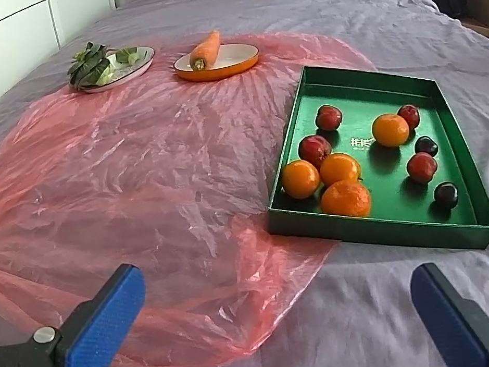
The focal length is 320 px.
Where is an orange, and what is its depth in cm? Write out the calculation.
Location: (346, 198)
Opposite edges: (322, 195), (371, 201)
Apparent size = sqrt((371 - 322)**2 + (201 - 195)**2) = 49 px
True size ~ 4.4 cm
Depth = focal length * true size / apparent size = 320 * 4.4 / 49 = 28.7 cm
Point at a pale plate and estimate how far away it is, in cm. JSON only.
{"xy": [227, 69], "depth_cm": 54.9}
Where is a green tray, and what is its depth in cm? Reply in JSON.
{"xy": [360, 92], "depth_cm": 48.1}
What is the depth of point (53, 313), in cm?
21.4
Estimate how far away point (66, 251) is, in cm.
26.8
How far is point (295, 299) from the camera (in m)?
0.22
